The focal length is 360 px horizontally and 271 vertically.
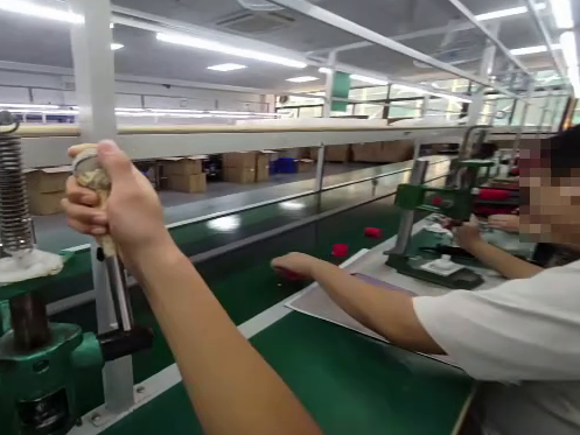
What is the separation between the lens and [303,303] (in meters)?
0.866

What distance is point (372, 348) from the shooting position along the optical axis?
744mm

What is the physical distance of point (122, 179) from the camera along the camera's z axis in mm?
254

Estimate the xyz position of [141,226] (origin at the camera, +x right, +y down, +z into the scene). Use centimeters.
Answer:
(-10.9, 1.1, 26.0)

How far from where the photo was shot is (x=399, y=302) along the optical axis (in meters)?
0.748

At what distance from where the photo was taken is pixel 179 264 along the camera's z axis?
0.906ft

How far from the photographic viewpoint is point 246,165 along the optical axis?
706.8cm

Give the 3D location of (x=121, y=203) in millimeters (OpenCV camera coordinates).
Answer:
(-123, -13, 251)

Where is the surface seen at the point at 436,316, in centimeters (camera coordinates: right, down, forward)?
(19.7, 19.1, 65.0)

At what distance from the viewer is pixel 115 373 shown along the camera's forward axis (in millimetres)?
460

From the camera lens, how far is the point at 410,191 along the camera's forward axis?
1100 millimetres

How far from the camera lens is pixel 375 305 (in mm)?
736
